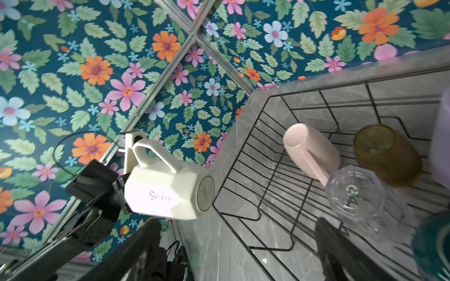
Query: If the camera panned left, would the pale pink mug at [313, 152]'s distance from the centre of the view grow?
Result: yes
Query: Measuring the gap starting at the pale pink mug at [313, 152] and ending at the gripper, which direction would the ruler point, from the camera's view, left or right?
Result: left
